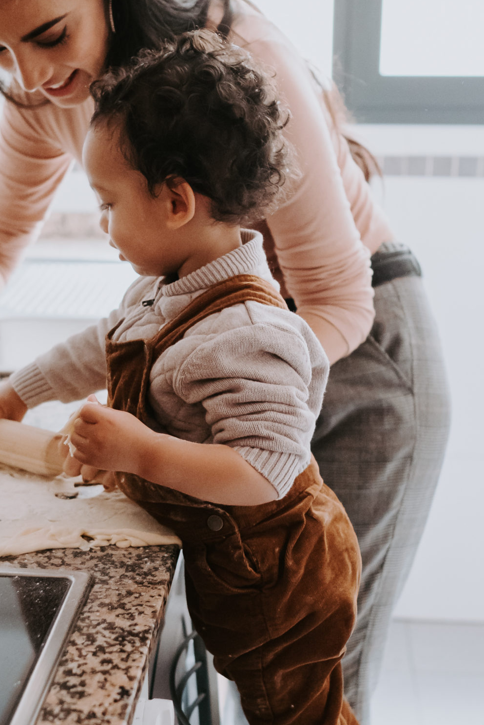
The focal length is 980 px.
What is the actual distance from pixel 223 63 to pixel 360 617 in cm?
80

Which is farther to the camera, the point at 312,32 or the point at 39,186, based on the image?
the point at 312,32

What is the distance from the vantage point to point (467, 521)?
252cm

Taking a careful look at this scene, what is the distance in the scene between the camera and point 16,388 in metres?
1.13

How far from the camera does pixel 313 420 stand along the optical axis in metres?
0.88

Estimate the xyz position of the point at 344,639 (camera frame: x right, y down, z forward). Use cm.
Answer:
(10, 28, 97)

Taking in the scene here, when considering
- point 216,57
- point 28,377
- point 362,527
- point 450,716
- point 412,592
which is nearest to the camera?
point 216,57

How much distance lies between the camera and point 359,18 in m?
2.39

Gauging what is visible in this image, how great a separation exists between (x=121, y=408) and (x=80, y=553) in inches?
5.8

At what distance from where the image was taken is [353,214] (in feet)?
4.45

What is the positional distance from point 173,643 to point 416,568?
61.2 inches

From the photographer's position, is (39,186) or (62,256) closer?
(39,186)

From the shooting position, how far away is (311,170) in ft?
3.60

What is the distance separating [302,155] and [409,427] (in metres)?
0.42

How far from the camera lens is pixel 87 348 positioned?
3.69 feet

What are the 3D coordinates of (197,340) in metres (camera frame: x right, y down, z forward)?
(-0.04, -0.02, 0.88)

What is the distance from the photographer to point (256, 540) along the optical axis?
921mm

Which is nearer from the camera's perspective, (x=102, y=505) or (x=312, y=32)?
(x=102, y=505)

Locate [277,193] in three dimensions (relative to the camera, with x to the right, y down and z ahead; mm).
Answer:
(33, -161, 961)

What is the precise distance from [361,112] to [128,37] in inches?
57.5

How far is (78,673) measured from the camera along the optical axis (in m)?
0.71

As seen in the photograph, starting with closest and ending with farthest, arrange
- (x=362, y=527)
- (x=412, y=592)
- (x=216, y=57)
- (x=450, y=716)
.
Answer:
(x=216, y=57), (x=362, y=527), (x=450, y=716), (x=412, y=592)

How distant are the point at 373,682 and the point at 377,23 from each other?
1601mm
